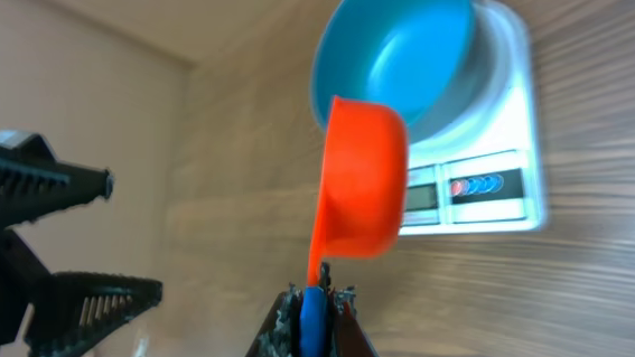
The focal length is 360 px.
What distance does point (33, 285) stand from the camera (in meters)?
0.222

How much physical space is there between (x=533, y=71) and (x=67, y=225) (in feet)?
2.940

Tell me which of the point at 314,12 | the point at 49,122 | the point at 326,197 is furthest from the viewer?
the point at 49,122

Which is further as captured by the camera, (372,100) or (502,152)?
(372,100)

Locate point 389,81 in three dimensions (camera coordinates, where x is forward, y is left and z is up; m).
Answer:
(0.373, -0.074, 0.100)

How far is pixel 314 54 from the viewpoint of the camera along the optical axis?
0.560m

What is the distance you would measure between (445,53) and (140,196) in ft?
2.666

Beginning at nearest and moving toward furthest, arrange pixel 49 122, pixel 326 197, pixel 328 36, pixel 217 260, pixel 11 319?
1. pixel 326 197
2. pixel 11 319
3. pixel 328 36
4. pixel 217 260
5. pixel 49 122

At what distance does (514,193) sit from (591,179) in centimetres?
5.1

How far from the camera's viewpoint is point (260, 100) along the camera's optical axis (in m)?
0.667

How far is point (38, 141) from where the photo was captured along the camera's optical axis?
25.0 cm

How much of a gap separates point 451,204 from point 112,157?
2.657ft

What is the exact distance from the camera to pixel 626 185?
0.242m

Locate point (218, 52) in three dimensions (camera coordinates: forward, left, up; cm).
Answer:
(87.4, 23.5, 30.3)

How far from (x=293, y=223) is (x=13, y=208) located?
14.84 inches

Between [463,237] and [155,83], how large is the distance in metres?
0.871

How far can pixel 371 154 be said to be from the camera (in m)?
0.108

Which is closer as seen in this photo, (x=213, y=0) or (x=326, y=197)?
(x=326, y=197)

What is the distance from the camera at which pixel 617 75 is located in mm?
258

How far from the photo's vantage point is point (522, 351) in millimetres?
269

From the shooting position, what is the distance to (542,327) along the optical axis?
0.262 metres

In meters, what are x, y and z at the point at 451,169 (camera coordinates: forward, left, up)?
(0.320, -0.119, 0.008)

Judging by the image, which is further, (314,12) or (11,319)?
(314,12)
